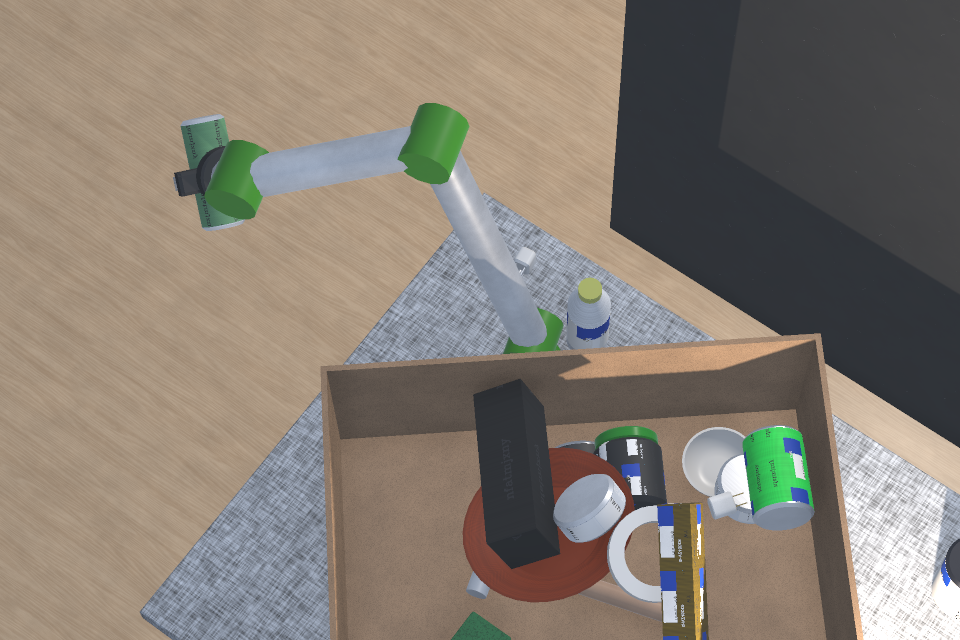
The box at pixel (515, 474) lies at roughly 2.65 m from the camera.
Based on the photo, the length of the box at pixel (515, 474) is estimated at 0.23 m.
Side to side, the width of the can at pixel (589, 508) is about 0.08 m.
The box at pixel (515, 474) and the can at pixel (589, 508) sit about 0.10 m from each other.
